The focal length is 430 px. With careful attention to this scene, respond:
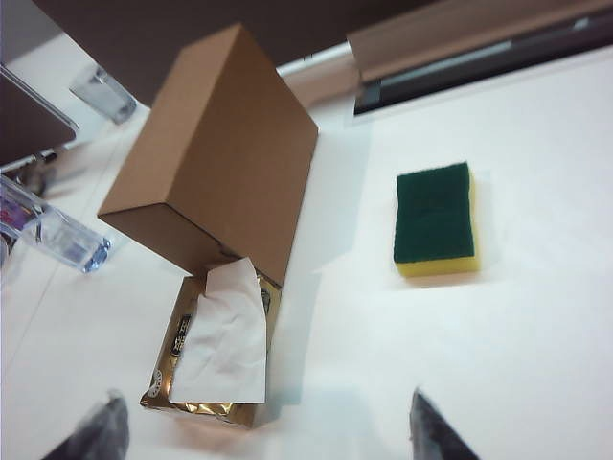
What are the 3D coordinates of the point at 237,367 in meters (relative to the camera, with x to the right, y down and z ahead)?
(-0.066, 0.123, 0.386)

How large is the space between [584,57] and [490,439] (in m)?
0.387

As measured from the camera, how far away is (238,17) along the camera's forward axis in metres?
0.619

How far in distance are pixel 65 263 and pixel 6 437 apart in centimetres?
23.9

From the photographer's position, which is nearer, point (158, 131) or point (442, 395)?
point (442, 395)

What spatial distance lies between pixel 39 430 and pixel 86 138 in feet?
2.074

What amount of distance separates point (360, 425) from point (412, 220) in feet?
0.602

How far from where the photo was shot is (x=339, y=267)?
45.2cm

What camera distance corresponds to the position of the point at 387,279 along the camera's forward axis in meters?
0.418

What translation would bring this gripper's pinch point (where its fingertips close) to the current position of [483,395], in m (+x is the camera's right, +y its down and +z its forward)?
(0.137, 0.087, 0.231)

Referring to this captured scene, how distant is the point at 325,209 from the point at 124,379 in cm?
30.8

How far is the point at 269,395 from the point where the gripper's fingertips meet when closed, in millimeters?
341

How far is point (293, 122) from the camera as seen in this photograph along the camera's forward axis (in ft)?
1.738

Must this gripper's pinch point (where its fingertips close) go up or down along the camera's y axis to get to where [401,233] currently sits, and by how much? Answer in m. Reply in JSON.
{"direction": "up", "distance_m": 0.033}

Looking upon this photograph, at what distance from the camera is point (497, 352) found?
13.32 inches

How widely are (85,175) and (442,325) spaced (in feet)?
2.499

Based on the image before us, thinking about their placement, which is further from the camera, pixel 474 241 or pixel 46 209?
pixel 46 209

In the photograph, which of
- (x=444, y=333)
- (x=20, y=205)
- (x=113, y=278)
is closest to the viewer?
(x=444, y=333)

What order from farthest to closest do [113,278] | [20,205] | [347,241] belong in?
1. [113,278]
2. [20,205]
3. [347,241]

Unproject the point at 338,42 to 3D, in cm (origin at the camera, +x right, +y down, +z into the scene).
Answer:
(3.9, -27.1, 63.6)

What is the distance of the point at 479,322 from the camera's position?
1.169 ft

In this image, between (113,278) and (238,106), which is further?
(113,278)

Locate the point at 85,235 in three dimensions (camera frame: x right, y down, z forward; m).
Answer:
(-0.335, 0.010, 0.648)

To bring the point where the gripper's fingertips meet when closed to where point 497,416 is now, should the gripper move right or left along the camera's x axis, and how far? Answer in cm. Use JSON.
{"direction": "right", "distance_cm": 14.3}

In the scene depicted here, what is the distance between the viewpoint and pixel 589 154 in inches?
15.37

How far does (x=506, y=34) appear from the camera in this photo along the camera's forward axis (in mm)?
527

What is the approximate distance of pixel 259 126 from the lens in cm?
46.8
